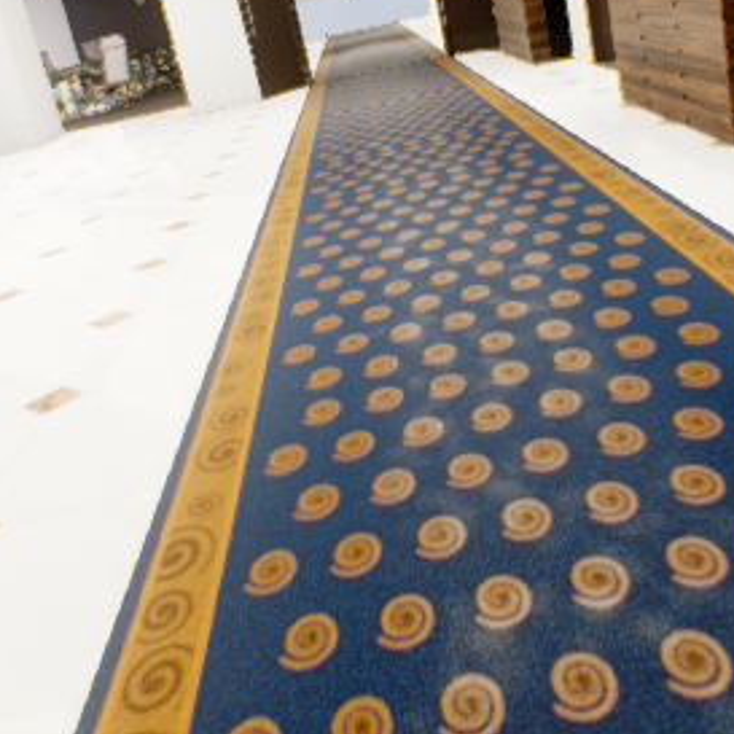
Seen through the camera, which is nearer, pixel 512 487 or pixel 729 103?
pixel 512 487

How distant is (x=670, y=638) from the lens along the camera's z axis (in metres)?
1.51

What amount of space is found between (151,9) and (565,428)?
22287 mm

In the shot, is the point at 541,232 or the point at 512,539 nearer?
the point at 512,539

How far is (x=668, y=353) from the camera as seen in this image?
93.0 inches

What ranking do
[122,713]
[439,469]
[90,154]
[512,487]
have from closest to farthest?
[122,713] → [512,487] → [439,469] → [90,154]

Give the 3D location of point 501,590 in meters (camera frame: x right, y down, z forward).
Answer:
(0.25, 0.40, 1.70)

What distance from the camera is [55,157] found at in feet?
31.3

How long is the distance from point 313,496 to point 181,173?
5.19 meters

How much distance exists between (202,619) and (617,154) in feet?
11.5

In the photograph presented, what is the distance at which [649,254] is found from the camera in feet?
9.98

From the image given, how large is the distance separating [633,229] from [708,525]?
72.1 inches

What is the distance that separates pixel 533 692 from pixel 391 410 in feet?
3.43

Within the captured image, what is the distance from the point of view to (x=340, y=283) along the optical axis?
347 centimetres

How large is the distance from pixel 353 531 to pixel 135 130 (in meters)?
9.53

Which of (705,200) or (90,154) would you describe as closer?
(705,200)

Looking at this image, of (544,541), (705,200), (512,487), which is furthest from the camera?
(705,200)

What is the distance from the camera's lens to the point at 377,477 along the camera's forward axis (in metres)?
2.14

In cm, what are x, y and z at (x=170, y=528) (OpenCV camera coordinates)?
(-46, 36, 214)

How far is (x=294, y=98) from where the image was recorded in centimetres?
1012

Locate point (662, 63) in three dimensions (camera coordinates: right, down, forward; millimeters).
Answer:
(1715, -1763, 4712)

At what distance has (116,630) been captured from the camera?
1850 mm

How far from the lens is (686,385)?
219cm
